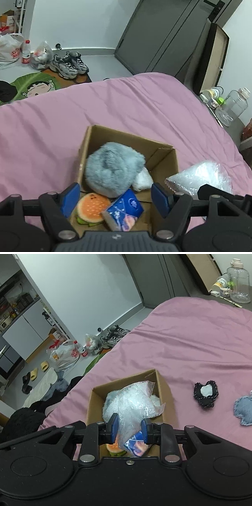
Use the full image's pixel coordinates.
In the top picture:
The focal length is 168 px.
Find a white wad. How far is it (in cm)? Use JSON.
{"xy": [142, 180], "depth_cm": 29.2}
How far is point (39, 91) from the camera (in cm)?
93.3
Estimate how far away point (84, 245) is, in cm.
5.3
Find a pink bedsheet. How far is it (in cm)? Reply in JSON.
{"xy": [27, 141], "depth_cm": 28.8}
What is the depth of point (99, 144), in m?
0.28
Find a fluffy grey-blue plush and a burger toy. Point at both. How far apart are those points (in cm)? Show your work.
Fluffy grey-blue plush: at (113, 169), depth ≈ 24.1 cm
Burger toy: at (92, 207), depth ≈ 23.9 cm
Offset across the image ≈ 6.7 cm
Depth offset = 24.1 - 23.9 = 0.2 cm
Total distance = √(offset across the image² + depth offset²) = √(6.7² + 0.2²) = 6.7 cm
